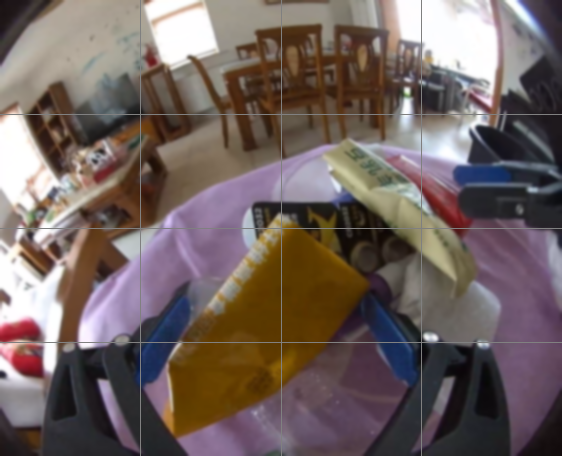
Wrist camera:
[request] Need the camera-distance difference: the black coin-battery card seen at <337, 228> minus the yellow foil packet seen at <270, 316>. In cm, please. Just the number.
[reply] 3.1
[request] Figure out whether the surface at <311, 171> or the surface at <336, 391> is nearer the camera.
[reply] surface at <336, 391>
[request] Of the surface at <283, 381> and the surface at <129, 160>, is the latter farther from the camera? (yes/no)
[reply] yes
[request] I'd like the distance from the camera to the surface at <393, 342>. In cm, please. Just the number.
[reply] 7.2
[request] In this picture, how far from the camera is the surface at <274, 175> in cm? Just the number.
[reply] 22.0
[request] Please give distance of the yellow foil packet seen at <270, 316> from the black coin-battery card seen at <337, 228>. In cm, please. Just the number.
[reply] 6.2
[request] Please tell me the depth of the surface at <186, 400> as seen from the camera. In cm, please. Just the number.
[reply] 7.6
